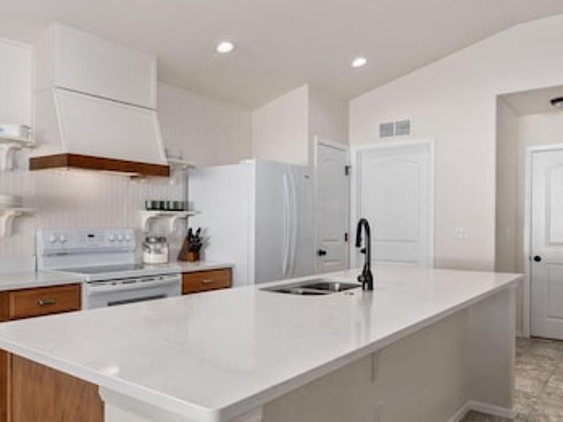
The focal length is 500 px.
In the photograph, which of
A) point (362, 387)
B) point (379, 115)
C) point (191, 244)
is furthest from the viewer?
point (379, 115)

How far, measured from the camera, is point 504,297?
9.40ft

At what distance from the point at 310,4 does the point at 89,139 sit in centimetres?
168

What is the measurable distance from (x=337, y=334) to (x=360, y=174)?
12.8ft

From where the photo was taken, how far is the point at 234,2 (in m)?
3.14

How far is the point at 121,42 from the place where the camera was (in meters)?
3.36

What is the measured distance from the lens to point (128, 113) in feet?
11.4

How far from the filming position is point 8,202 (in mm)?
2919

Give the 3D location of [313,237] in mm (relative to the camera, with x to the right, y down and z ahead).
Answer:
(295, 251, 4587)

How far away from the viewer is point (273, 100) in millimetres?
4815

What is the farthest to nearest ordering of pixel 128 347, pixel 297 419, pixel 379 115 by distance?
pixel 379 115, pixel 297 419, pixel 128 347

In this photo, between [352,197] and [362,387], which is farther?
[352,197]

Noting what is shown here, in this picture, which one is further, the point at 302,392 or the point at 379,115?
the point at 379,115

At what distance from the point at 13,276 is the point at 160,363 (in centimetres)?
228

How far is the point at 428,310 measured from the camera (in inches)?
69.3

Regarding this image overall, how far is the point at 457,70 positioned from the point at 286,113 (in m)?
1.58

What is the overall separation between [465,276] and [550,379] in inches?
55.9

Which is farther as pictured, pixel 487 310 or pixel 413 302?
pixel 487 310

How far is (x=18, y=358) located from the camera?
5.14ft

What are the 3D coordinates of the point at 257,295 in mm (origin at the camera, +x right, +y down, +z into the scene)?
(-104, 363, 2107)

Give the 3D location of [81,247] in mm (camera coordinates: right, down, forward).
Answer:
(-1397, 257, 3447)

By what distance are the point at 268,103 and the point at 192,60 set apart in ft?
4.05

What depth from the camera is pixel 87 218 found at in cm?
353
